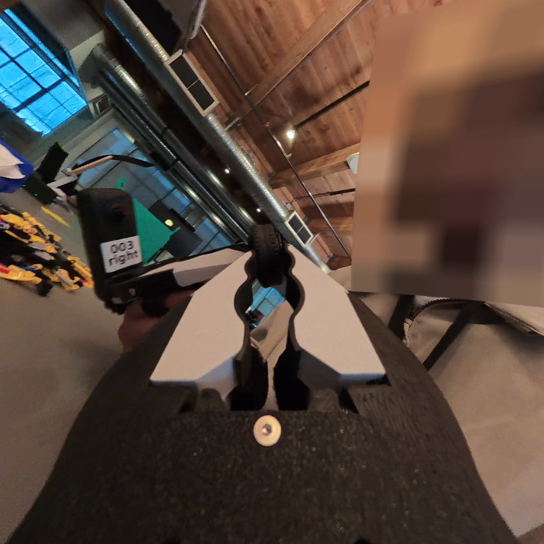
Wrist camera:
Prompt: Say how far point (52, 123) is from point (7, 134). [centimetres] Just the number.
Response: 79.0

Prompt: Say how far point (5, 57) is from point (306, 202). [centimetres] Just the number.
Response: 603.6

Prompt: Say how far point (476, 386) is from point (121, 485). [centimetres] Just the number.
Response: 26.1

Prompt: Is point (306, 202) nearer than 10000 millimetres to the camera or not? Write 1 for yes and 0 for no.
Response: 1

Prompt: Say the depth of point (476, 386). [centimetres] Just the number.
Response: 19.5

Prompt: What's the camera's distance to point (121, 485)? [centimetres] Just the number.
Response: 4.2

